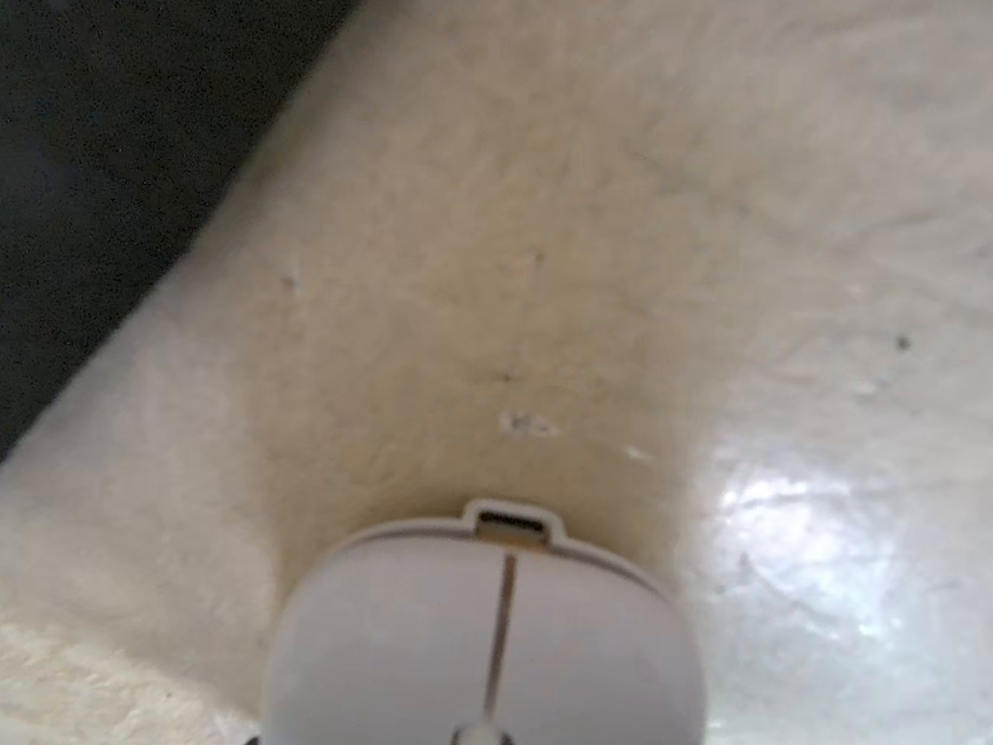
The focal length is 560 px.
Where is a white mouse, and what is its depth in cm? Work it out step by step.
Pixel: (485, 654)
Edge pixels: (262, 730), (700, 730)
Span in pixels = 700 − 262 = 438 px
Physical span ≈ 5.6 cm
Depth = focal length × physical span / span in pixels = 560 × 5.6 / 438 = 7.2 cm
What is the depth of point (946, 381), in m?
0.061
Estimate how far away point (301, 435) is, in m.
0.072
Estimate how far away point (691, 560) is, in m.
0.076
